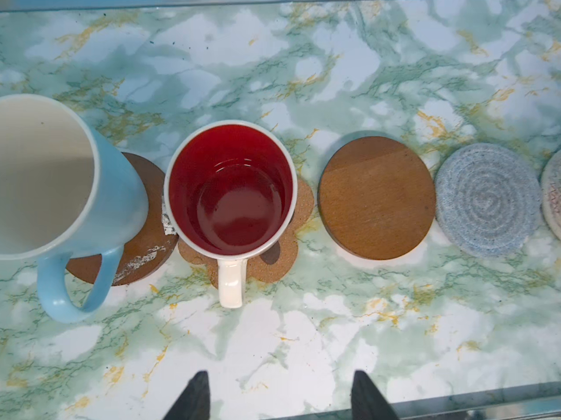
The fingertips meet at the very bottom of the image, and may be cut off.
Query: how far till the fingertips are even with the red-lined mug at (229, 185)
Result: Still 19.1 centimetres.
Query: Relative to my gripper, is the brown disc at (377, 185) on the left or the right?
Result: Looks like right.
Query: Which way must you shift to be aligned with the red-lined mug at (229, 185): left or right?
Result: Left, judging by the image.
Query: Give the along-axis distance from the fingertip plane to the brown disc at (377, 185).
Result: About 20.0 centimetres.
